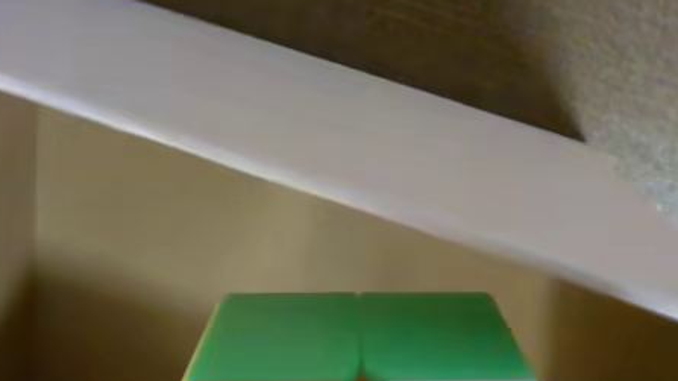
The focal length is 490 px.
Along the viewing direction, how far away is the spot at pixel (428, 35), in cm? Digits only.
14.9

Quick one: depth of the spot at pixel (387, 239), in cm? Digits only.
17.3

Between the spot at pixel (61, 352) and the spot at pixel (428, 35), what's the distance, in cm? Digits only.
20.6

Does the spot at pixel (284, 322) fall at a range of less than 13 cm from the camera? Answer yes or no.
Yes.

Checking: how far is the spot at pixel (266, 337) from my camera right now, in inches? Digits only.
3.3

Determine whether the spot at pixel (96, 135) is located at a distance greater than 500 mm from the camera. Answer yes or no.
No.

